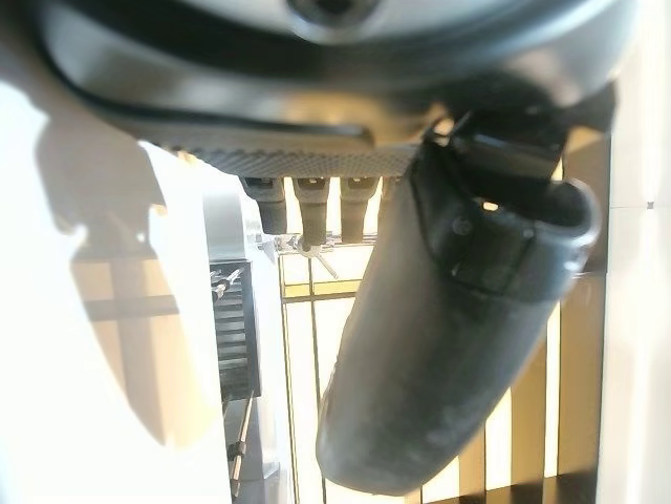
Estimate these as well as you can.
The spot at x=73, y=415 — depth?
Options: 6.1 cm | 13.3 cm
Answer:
6.1 cm
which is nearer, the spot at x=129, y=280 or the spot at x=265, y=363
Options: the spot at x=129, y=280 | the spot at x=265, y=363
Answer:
the spot at x=129, y=280
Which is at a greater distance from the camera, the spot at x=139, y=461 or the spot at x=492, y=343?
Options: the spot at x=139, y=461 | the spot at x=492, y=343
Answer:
the spot at x=139, y=461
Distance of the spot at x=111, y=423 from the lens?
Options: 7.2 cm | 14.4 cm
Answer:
7.2 cm
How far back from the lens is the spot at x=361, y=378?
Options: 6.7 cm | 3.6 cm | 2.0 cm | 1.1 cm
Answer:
6.7 cm
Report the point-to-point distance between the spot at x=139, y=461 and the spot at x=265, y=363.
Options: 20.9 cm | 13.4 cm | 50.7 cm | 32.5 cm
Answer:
50.7 cm
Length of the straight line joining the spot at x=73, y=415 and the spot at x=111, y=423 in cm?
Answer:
1.3 cm
